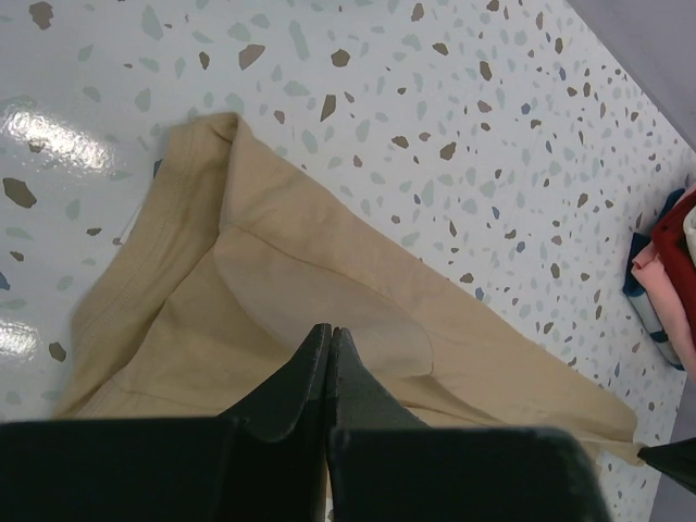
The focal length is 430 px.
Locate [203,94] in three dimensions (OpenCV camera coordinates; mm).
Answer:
(-113, -128, 316)

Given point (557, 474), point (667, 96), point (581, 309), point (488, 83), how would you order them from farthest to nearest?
point (667, 96) > point (581, 309) > point (488, 83) > point (557, 474)

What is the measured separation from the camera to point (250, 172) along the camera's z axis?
32.2cm

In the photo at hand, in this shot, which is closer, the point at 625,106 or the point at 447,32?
the point at 447,32

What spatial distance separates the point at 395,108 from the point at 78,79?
25.3 cm

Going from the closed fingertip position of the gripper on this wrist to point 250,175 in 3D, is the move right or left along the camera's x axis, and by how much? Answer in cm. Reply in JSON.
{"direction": "left", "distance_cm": 7.1}

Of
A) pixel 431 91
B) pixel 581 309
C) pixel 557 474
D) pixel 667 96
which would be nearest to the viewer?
pixel 557 474

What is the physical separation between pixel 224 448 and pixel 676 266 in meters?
0.677

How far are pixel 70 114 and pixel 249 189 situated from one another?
12.4 cm

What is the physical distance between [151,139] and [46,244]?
0.324ft

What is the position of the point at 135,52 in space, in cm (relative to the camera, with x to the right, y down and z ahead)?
(-15.3, -14.8, 29.2)

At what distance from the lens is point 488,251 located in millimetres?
468

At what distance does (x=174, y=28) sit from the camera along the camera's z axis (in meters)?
0.303

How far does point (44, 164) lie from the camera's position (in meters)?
0.271

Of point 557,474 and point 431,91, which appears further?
point 431,91

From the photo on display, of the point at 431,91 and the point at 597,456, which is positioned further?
the point at 597,456

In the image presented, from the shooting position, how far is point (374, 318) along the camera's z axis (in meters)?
0.376

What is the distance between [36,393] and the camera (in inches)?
10.89

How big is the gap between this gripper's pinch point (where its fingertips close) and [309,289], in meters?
0.202

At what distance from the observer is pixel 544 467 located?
32 mm

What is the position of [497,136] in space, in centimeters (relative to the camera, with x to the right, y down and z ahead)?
(15.6, -14.1, 46.4)

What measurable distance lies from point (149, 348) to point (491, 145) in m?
0.385

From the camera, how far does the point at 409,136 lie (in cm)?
40.7

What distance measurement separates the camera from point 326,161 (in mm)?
367

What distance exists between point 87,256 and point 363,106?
0.253m

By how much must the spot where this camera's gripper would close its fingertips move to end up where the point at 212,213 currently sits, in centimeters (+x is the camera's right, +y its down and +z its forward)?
(-10.1, -6.3, 17.5)

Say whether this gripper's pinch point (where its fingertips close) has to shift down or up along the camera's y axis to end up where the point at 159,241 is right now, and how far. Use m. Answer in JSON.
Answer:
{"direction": "up", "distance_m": 0.041}
